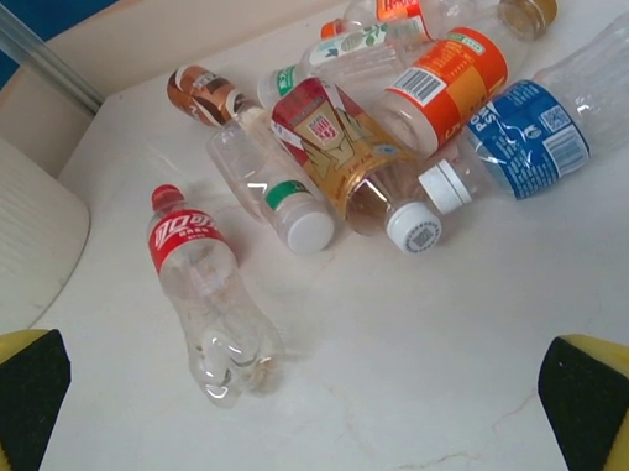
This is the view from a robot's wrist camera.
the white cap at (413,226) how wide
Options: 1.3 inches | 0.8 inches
1.3 inches
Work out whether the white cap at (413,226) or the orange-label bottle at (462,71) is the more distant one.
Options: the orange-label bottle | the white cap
the orange-label bottle
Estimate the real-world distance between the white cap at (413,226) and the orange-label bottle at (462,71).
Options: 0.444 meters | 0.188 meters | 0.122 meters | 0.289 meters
0.122 meters
